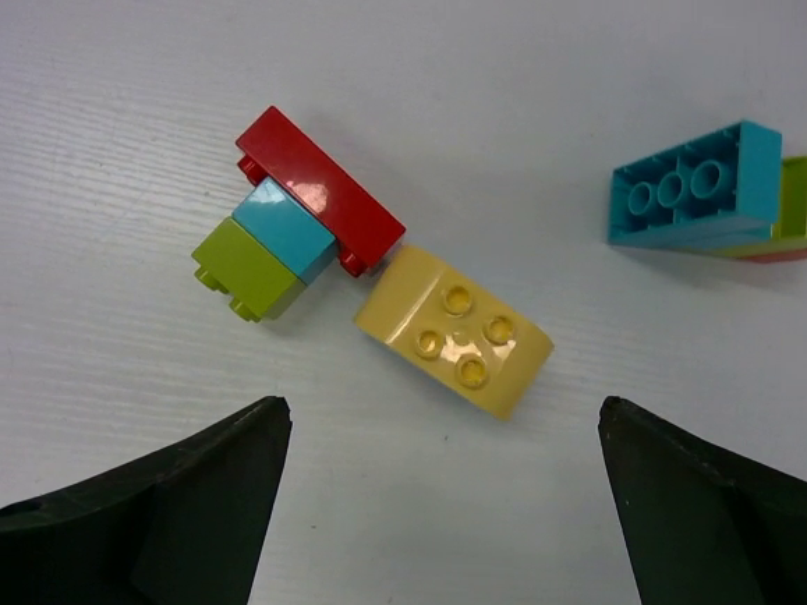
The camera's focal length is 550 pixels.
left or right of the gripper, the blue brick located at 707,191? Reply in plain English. The blue brick located at 707,191 lies to the gripper's right.
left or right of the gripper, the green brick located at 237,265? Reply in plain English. The green brick located at 237,265 lies to the gripper's left.
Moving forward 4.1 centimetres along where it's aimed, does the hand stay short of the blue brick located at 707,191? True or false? true
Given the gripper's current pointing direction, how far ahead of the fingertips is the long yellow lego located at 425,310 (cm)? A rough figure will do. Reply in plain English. Ignoring sideways offset, the long yellow lego located at 425,310 is ahead of the fingertips along the tool axis by 3 centimetres.
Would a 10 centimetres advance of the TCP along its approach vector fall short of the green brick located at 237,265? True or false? false
